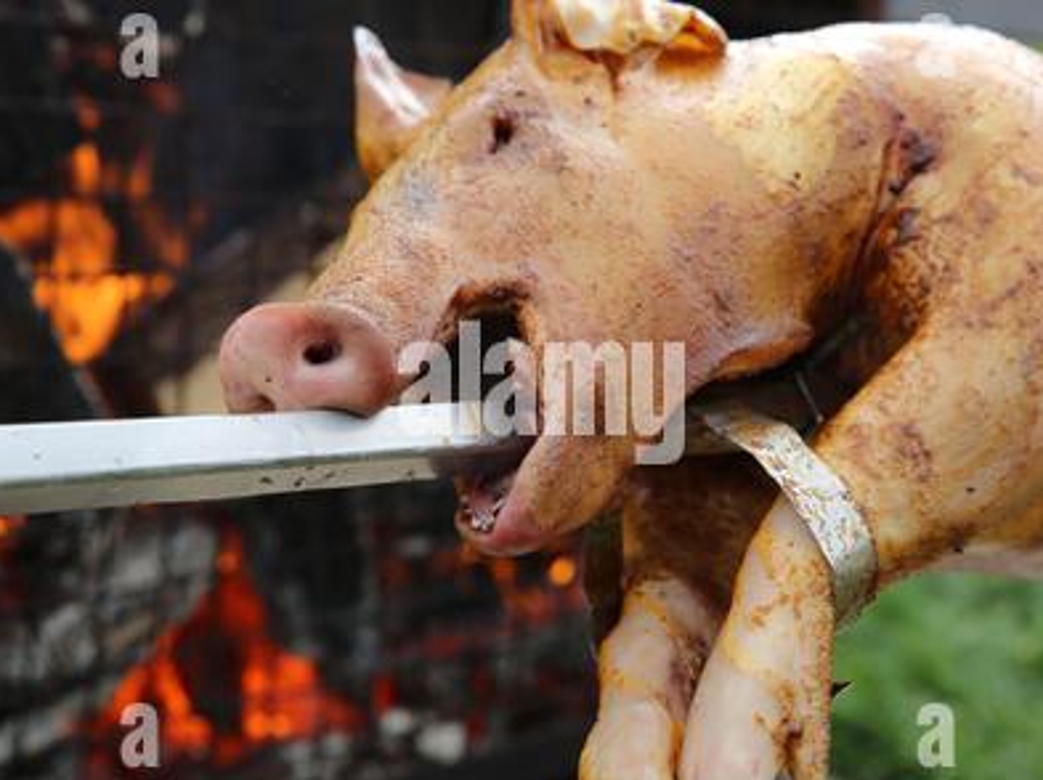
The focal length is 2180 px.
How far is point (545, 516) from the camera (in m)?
1.08
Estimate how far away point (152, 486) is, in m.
0.98
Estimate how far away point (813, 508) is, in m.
1.09
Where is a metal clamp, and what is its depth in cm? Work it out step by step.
Position in the image: (808, 500)
Edge pixels: (736, 401), (871, 598)
Apparent size = √((871 − 736)² + (598 − 401)²) = 239 px
Actual size ≈ 12.0 cm
Distance = focal length × actual size ÷ apparent size = 2180 × 12.0 ÷ 239 = 109.5 cm
